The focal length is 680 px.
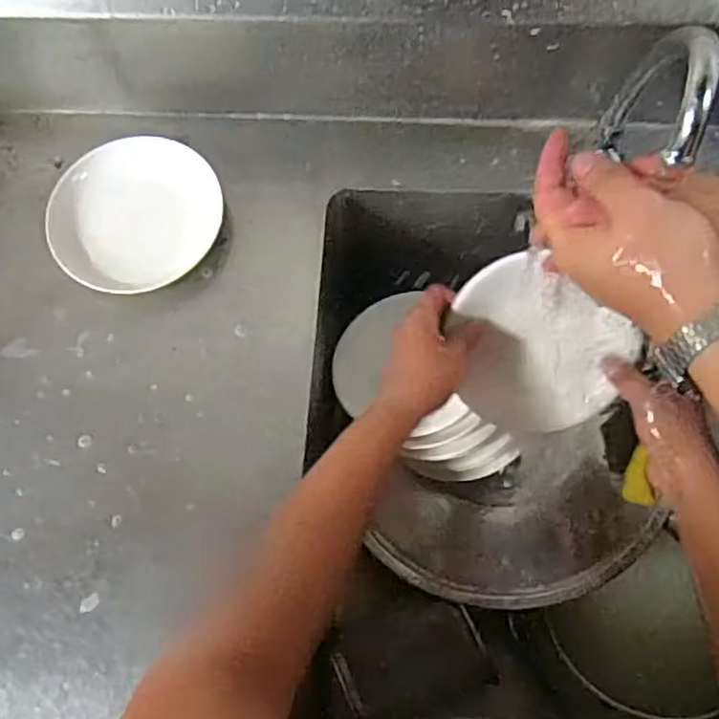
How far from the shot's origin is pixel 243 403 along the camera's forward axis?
53.7 centimetres

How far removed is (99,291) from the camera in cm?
57.5

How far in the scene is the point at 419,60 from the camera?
1.848 ft

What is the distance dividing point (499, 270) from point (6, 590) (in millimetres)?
422

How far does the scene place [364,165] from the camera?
62.4cm

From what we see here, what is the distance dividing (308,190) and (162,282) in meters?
0.152

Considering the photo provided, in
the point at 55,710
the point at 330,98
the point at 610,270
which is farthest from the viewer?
the point at 330,98

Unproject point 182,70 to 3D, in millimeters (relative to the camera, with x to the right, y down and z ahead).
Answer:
(-154, -251, 593)

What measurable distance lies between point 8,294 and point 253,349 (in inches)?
8.71

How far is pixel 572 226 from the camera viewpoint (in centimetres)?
40.6

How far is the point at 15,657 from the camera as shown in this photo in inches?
18.52

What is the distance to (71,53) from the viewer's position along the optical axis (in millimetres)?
585

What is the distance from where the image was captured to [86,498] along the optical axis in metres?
0.511

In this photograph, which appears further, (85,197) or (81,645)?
(85,197)

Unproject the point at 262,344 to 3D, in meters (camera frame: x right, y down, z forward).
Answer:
(-0.079, -0.012, 0.552)

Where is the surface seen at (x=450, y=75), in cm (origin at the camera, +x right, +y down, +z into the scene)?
(7.7, -24.1, 57.7)

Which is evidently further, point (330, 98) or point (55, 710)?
point (330, 98)

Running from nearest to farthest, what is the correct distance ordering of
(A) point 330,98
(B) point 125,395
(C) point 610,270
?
1. (C) point 610,270
2. (B) point 125,395
3. (A) point 330,98

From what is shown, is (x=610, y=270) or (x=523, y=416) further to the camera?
(x=523, y=416)

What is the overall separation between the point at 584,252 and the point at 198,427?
0.313 meters

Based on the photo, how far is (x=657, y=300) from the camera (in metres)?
0.370

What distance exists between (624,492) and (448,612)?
0.192 meters

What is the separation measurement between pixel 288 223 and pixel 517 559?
0.356 meters
